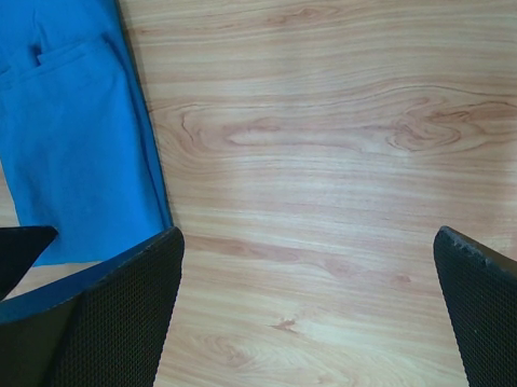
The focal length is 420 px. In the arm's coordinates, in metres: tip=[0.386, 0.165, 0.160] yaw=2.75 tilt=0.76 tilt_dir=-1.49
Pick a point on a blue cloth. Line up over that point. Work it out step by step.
Blue cloth: at (64, 101)
Going straight down, the gripper lands at: (398, 171)
Gap right in the picture: about -0.288 m
Gap up in the picture: about 0.045 m
Picture right, in the arm's axes = (cos(yaw), sin(yaw)) = (cos(2.75), sin(2.75)) = (-0.924, 0.382)
Picture up, in the arm's axes = (-sin(yaw), cos(yaw)) = (-0.382, -0.924)
Move = gap right * picture right + gap up * picture up = -0.288 * (-0.924, 0.382) + 0.045 * (-0.382, -0.924) = (0.249, -0.152) m
New position = tip + move = (0.386, 0.165) + (0.249, -0.152) = (0.635, 0.013) m
Length of the move = sqrt(0.249^2 + (-0.152)^2) = 0.292 m
Lined up already (within 0.02 m)? 0.292 >= 0.02, so no
